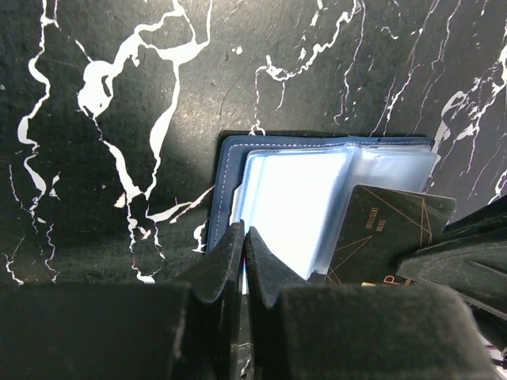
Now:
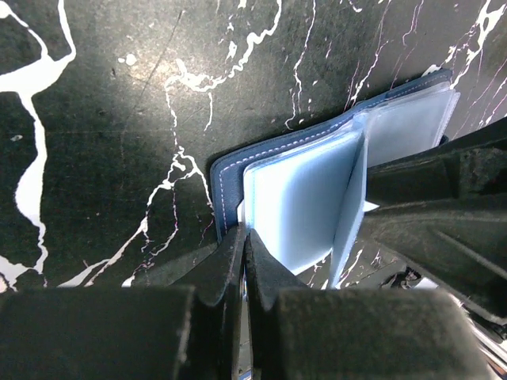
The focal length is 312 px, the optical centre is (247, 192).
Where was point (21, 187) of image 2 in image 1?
[156, 126]
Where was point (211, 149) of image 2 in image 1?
[278, 127]
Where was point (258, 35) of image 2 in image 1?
[321, 46]
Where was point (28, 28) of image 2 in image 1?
[189, 23]
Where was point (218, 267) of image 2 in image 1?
on the gripper
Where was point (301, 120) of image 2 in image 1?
[346, 118]
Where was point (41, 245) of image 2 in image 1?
[154, 175]
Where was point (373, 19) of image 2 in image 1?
[407, 46]
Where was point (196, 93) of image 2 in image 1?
[275, 81]
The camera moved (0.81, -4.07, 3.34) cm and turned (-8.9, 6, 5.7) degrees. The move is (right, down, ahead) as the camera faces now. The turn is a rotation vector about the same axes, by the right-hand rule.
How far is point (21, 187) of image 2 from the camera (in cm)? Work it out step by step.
Same point in image 1: (156, 126)
Lens distortion: small
Without the rotation = (156, 126) rotated by (8.9, -6, -5.7) degrees = (105, 82)
Parallax in y = 82 - 187 = -105 px
Pixels from centre = 82 - 192 = -110 px
Depth = (focal length × move down - pixels from centre × move ahead) / parallax = (312 × (-4.07) - (-110) × 3.34) / (-105) = (-1269.84 - (-367.4)) / (-105) = -902.44 / (-105) = 8.6 cm
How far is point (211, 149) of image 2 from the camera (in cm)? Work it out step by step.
Same point in image 1: (278, 127)
Lens distortion: small
Without the rotation = (278, 127) rotated by (8.9, -6, -5.7) degrees = (237, 73)
Parallax in y = 73 - 149 = -76 px
Pixels from centre = 73 - 192 = -119 px
Depth = (focal length × move down - pixels from centre × move ahead) / parallax = (312 × (-4.07) - (-119) × 3.34) / (-76) = (-1269.84 - (-397.46)) / (-76) = -872.38 / (-76) = 11.5 cm
